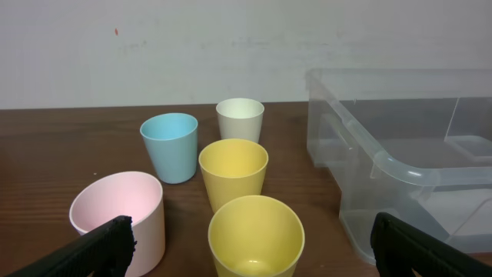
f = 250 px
Q1. which way does the yellow cup at 233,158 need to move to get to the pink cup at 125,193? left or right?
Options: right | left
A1. left

Q2. Which side of the jaws is the light blue cup at 167,131 on in the picture, left or right?
Options: right | left
A2. left

Q3. Which vertical direction in the image is the light blue cup at 167,131 from the pink cup at 125,193? Answer up or down.
Options: up | down
A3. up

